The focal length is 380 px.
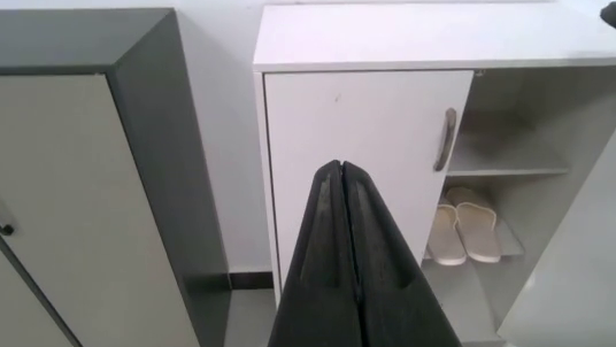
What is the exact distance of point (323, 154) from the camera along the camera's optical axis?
1.575 feet

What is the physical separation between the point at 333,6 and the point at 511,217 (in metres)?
0.533

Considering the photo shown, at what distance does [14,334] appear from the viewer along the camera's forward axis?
71.0 centimetres

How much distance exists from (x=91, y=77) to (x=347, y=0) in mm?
415

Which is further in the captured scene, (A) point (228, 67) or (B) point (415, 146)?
(A) point (228, 67)

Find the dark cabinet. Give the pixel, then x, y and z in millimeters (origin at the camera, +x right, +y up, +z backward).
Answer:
(47, 41), at (-321, 162, -478)

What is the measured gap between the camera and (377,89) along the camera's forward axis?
17.01 inches

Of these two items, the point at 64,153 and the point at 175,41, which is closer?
the point at 64,153

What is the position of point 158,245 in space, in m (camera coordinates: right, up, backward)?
(-0.225, -0.107, -0.565)

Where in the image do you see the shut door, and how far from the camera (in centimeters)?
[359,149], 48.0 centimeters

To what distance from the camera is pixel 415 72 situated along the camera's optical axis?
424 millimetres

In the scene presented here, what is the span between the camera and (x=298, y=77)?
16.43 inches

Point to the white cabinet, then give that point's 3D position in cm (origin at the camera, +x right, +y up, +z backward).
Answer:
[405,36], at (12.1, 17.2, -48.5)

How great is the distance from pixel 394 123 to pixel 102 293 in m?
0.552

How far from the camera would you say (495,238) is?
0.742 m

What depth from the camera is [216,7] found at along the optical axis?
637 mm

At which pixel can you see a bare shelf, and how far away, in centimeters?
(508, 163), 61.5 centimeters

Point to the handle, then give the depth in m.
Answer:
(447, 139), 0.473 m

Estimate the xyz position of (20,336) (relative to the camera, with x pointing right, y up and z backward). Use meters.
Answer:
(-0.547, -0.309, -0.712)

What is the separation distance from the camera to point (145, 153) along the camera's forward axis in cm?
49.5

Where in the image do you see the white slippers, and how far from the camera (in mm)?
[468, 232], 747 mm

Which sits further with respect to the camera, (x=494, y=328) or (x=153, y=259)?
(x=494, y=328)

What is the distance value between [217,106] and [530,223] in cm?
62.6
